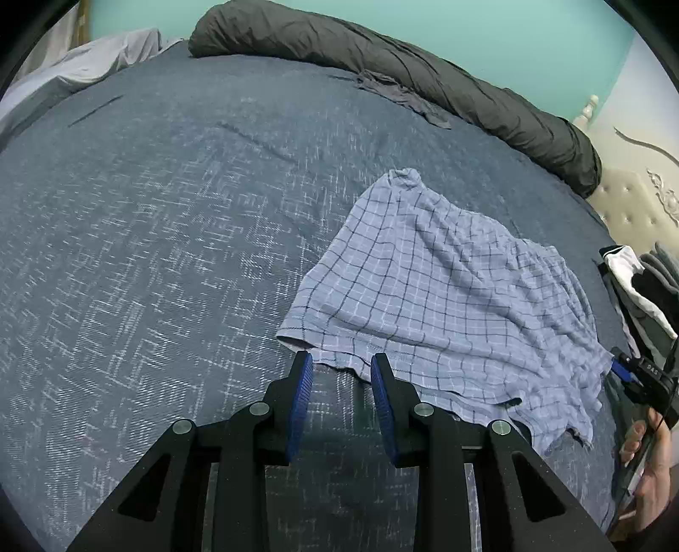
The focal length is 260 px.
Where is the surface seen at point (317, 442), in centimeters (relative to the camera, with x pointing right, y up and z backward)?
(-1.2, -8.1, -12.1)

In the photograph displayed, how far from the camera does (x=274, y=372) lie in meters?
0.136

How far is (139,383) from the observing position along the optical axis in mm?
102

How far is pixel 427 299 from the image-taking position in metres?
0.190

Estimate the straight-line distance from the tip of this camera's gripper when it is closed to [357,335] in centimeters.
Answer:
3.2

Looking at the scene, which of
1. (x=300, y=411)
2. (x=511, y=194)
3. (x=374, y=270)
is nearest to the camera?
(x=300, y=411)

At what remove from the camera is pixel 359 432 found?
13.0cm

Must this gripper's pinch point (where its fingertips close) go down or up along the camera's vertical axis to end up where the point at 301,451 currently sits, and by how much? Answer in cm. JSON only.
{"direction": "down", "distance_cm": 4.9}

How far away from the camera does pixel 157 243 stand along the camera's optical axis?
14.7cm

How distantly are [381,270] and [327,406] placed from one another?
104 millimetres

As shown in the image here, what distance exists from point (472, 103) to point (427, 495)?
997mm

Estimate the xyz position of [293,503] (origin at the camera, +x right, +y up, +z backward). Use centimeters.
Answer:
(-2.4, -10.8, -9.7)

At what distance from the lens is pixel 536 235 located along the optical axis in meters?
0.354

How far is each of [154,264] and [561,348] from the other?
38.7 cm

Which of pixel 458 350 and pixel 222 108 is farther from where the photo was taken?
pixel 222 108

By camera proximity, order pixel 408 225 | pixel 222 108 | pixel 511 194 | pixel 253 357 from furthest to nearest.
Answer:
pixel 511 194 > pixel 222 108 > pixel 408 225 > pixel 253 357

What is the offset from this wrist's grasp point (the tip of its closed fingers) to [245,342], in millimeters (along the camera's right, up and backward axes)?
(-53, 4, -9)

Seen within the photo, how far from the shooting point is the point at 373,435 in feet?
0.430

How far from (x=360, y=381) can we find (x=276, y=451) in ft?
0.301

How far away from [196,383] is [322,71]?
0.767 metres

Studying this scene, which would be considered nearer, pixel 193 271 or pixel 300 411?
pixel 300 411

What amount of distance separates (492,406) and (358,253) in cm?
15.3

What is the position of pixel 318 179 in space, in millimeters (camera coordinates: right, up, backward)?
(-21, 101, -230)

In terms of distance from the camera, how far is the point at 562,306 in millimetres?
252

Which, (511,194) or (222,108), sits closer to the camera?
(222,108)

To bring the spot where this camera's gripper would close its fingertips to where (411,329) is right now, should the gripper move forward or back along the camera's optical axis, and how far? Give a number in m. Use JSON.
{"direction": "forward", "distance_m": 0.041}

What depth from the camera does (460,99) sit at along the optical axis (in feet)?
2.097
